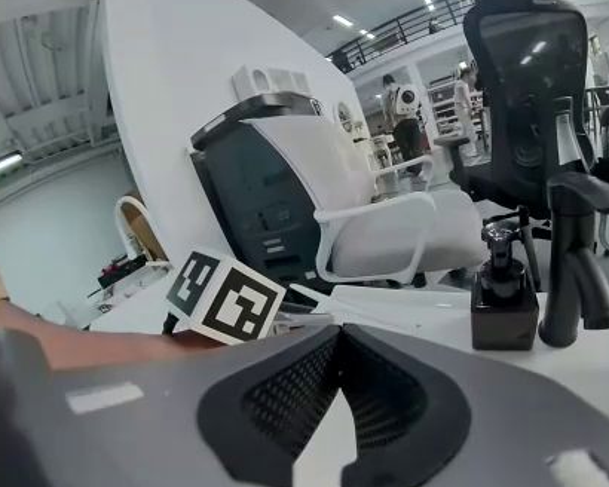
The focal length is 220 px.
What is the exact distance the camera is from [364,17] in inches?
148.70

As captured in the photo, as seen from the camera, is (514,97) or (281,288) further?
(514,97)

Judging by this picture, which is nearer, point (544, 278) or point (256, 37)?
point (544, 278)

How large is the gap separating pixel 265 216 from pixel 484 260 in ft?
2.674

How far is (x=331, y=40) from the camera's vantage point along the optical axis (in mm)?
4607

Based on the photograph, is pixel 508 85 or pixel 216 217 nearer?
pixel 508 85

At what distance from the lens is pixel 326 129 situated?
31.22 inches

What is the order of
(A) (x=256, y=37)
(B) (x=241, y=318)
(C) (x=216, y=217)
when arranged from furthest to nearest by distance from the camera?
1. (A) (x=256, y=37)
2. (C) (x=216, y=217)
3. (B) (x=241, y=318)

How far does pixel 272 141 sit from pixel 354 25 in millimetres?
6494

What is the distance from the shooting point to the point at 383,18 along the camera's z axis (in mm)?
3621

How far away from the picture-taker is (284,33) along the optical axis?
7.917 ft

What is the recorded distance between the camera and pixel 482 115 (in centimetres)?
238.8

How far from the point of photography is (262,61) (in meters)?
2.197

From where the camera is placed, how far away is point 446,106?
12.157 ft

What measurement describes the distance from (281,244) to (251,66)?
2069 mm

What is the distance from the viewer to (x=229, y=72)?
6.342 feet

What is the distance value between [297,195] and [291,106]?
36.1cm

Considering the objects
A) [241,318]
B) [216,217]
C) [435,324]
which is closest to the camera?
[241,318]

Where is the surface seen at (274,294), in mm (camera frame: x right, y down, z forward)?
(-28, 46, 204)

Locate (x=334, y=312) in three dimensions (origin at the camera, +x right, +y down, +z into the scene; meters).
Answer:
(0.050, 0.119, 0.376)

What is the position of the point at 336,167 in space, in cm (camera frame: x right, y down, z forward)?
(10.3, -25.5, 71.4)

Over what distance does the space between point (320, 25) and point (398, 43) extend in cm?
222.8

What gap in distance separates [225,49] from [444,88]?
14.920ft
